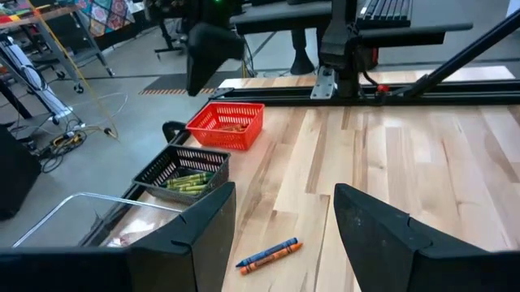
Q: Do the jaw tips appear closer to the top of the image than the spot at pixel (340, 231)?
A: yes
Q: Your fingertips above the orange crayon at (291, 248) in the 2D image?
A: yes
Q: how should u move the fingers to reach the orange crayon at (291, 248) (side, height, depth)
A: 2.9 cm to the right, 19.9 cm down, 19.8 cm forward
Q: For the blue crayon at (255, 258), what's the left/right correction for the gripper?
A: 2.0 cm to the left
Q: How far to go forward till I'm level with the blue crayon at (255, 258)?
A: 19.1 cm
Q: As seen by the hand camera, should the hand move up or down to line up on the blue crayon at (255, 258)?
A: down
